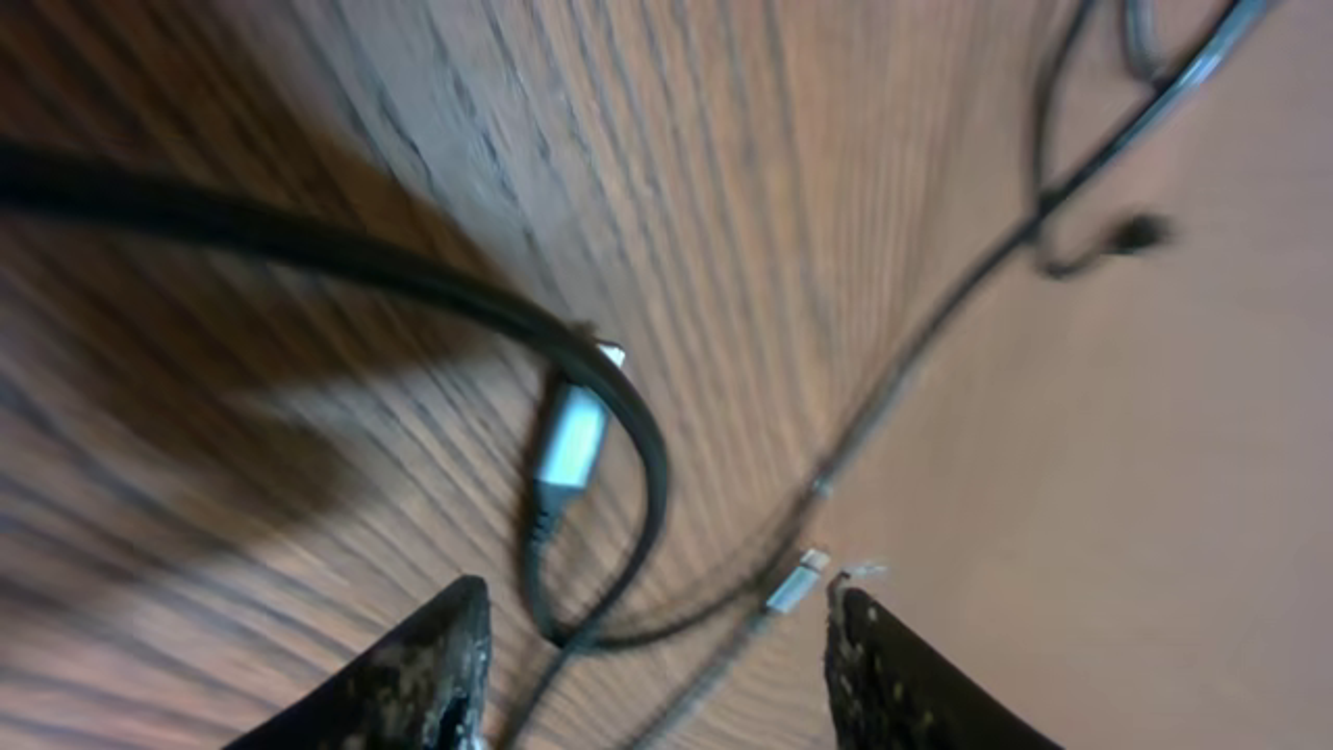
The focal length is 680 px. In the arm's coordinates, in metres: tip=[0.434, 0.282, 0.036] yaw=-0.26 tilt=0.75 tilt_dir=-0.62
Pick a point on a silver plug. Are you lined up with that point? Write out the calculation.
Silver plug: pixel (567, 442)
Spot straight below the gripper: (509, 450)
Offset right in the picture ≈ 0.009 m
Offset up in the picture ≈ -0.001 m
Picture right, in the arm's axes = (cos(yaw), sin(yaw)) = (cos(-0.26), sin(-0.26)) = (0.966, -0.257)
Picture up, in the arm's axes = (-sin(yaw), cos(yaw)) = (0.257, 0.966)
Move = offset right · picture right + offset up · picture up = 0.009 · (0.966, -0.257) + (-0.001) · (0.257, 0.966) = (0.008, -0.003) m
Goal = tip + move = (0.434, 0.282) + (0.008, -0.003) = (0.442, 0.279) m
Distance to move = √(0.008² + (-0.003)²) = 0.009 m
Lined up (within 0.02 m)? 0.009 < 0.02, so yes
